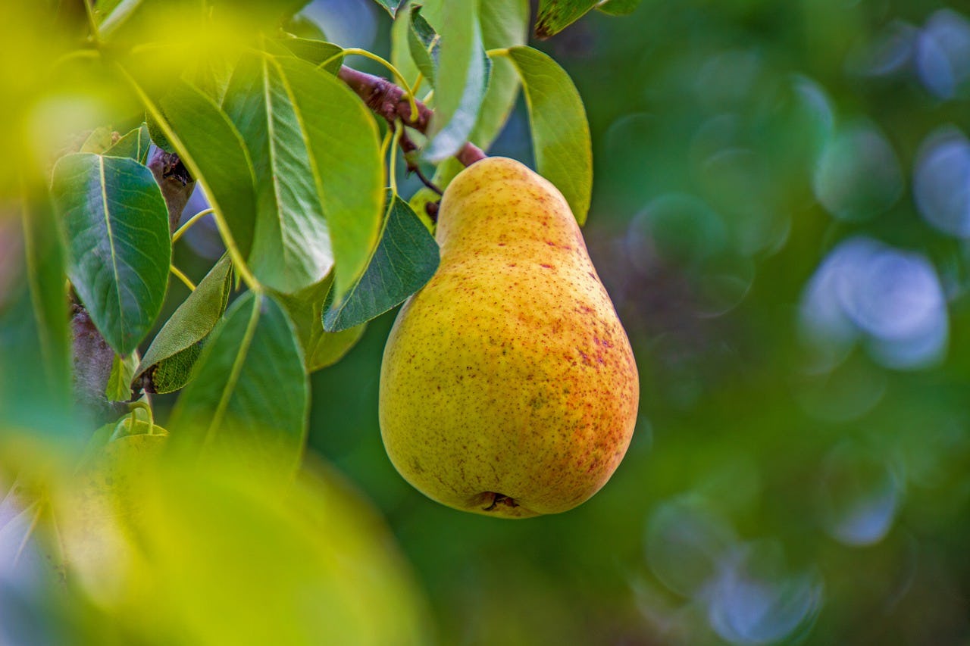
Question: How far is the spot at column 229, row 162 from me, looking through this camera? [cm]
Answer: 33.0

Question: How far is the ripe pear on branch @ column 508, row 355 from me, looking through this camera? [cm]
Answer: 37.2

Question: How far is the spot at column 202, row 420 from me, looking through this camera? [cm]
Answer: 28.6

